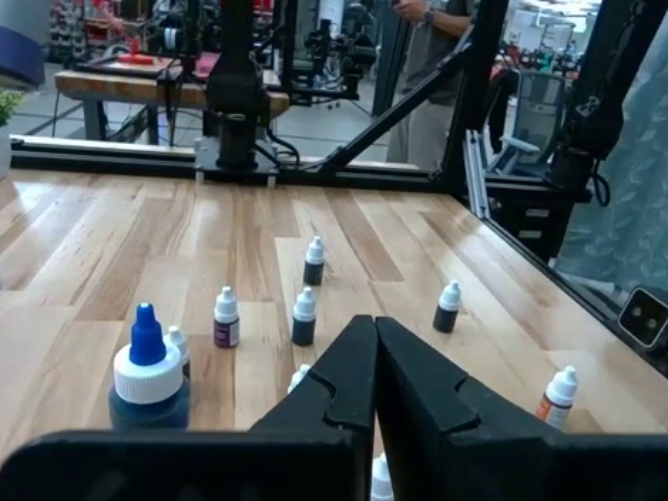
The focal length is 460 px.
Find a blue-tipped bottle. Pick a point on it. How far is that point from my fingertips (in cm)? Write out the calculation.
Where the fingertips would meet: pixel (381, 341), depth ~ 11.0 cm
Blue-tipped bottle: pixel (150, 397), depth ~ 19.1 cm
Ahead = object depth - fingertip depth = 19.1 - 11.0 = 8.1 cm
Right of the fingertips ~ -8.8 cm
Down from the fingertips ~ 3.8 cm
Straight-line distance = sqrt(ahead**2 + right**2 + down**2) = sqrt(8.1**2 + (-8.8)**2 + 3.8**2) = 12.5 cm
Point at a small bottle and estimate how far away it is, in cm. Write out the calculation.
Position in the image: (225, 305)
Edge pixels: (226, 286), (226, 347)
Size in pixels = 347 - 286 = 61 px
Physical size ~ 4.8 cm
Depth = focal length * physical size / size in pixels = 460 * 4.8 / 61 = 36.2 cm
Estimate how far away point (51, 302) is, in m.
0.38
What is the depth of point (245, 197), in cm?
65.7
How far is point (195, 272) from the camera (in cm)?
45.7
